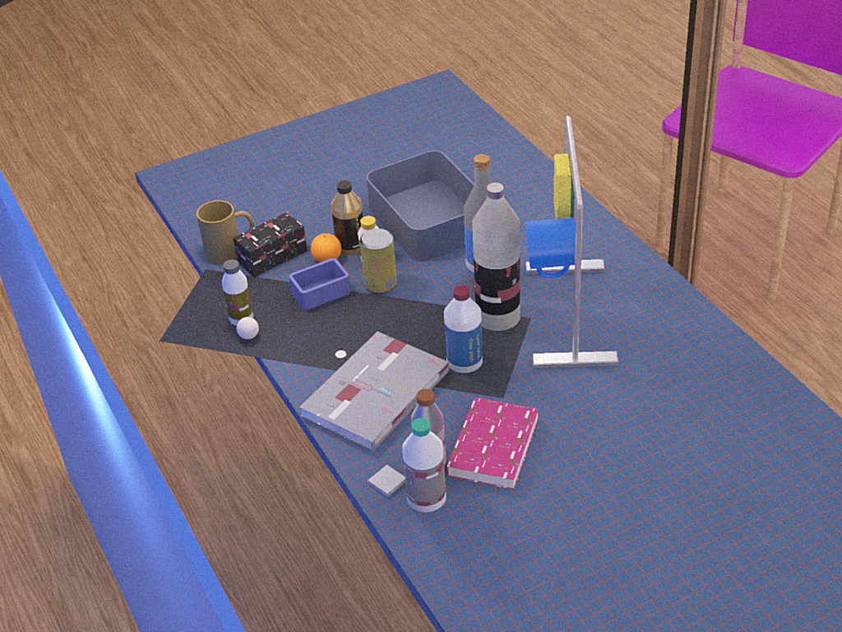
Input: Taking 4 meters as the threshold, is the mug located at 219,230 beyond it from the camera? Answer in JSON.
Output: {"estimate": false}
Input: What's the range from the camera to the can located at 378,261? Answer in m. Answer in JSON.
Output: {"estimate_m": 2.63}
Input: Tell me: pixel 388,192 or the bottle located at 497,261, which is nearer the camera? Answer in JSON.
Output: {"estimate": "bottle located at 497,261"}
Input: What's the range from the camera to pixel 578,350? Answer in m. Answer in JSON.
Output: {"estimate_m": 2.53}
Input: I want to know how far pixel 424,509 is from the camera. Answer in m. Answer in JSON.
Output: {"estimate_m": 2.24}
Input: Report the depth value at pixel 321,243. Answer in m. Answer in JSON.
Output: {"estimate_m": 2.73}
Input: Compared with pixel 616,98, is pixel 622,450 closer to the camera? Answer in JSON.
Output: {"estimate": true}
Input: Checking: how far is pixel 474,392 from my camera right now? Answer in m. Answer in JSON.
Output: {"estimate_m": 2.46}
